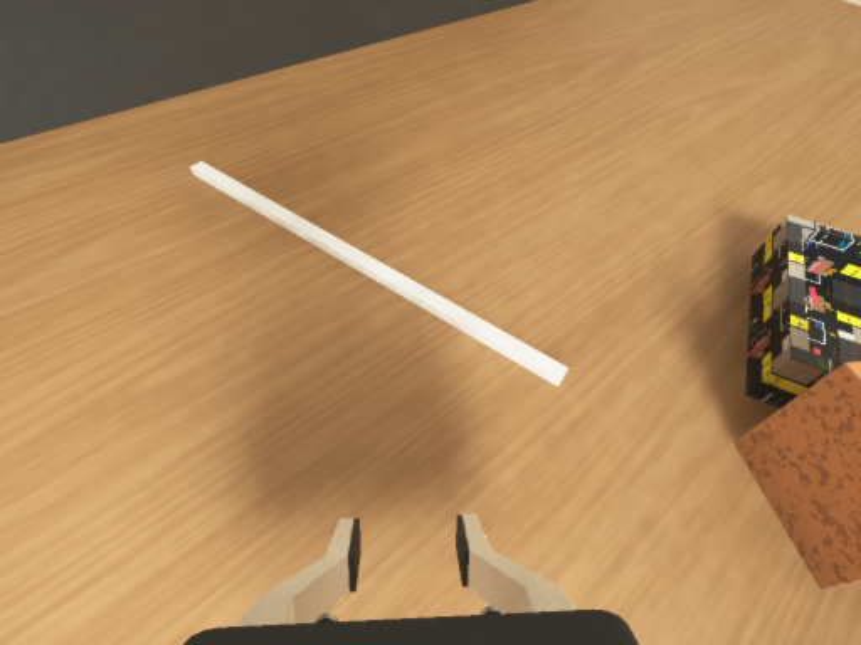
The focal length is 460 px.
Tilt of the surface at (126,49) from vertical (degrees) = 0
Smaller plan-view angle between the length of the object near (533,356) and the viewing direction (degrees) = 59
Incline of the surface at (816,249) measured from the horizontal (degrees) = 90
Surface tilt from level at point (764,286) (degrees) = 90
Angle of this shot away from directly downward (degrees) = 38
